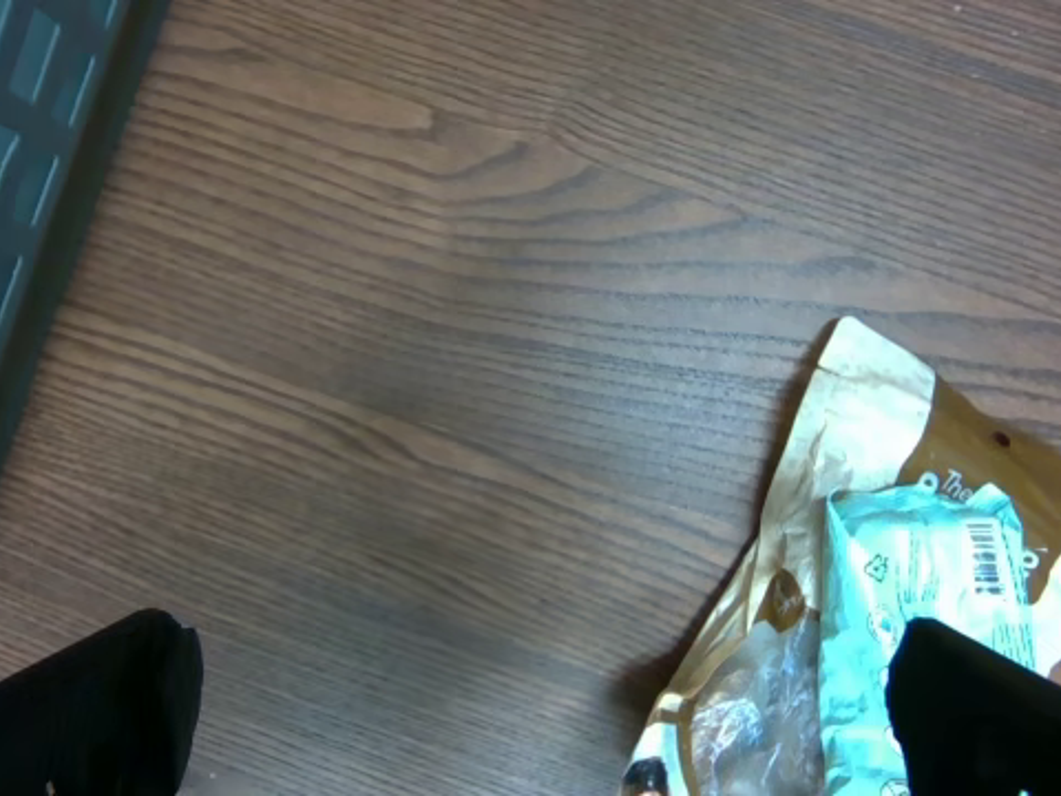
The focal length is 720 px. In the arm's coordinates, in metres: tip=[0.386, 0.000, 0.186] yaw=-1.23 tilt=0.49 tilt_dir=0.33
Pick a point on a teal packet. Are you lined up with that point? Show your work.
Teal packet: at (922, 551)
Going straight down, the gripper lands at: (527, 499)
Offset right in the picture ≈ 0.133 m
Offset up in the picture ≈ -0.012 m
Picture right, in the arm's axes = (cos(yaw), sin(yaw)) = (cos(-1.23), sin(-1.23)) = (0.334, -0.942)
Picture up, in the arm's axes = (-sin(yaw), cos(yaw)) = (0.942, 0.334)
Move = offset right × picture right + offset up × picture up = 0.133 × (0.334, -0.942) + (-0.012) × (0.942, 0.334) = (0.033, -0.129) m
Target = tip + move = (0.386, 0.000) + (0.033, -0.129) = (0.419, -0.129) m
Distance to move = √(0.033² + (-0.129)²) = 0.133 m
Lined up (within 0.02 m)? 0.133 ≥ 0.02, so no
